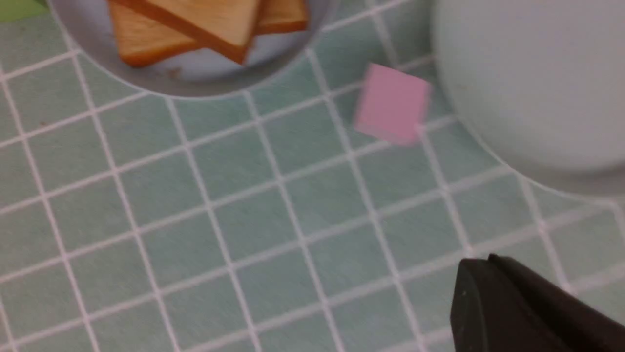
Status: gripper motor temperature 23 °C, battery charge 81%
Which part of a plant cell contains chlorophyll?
Chlorophyll is found in the chloroplasts.
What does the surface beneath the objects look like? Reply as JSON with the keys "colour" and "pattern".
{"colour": "grey-green", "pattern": "grid of pale lines"}
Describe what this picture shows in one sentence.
A close view looks down on a grey-green surface with a grid of pale lines, with a dish holding brown and orange pieces, a small pink block, a large pale round object and part of a dark gripper at the edges.
the surface at (118, 118) further than 20 centimeters from cam
yes
Could you check if the surface at (218, 330) is closer to the camera than 10 centimeters?
no
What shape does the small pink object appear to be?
It looks like a small block with a roughly square outline.
How far into the scene is the toast at (205, 25), counting from the camera, in centimeters? Just the number.
24.8
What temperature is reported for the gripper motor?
The gripper motor temperature is reported as 23 °C.
